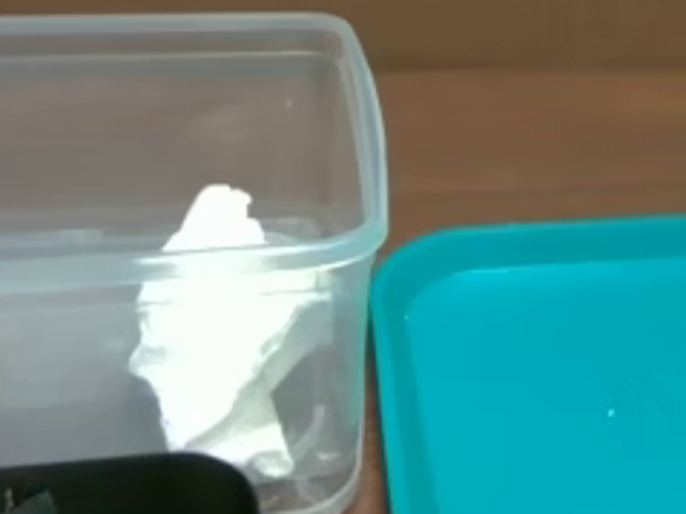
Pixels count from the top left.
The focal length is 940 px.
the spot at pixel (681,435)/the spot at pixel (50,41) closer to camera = The spot at pixel (681,435).
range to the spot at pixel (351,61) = 35.2 centimeters.
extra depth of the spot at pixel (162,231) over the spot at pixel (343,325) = 17.6 centimeters.
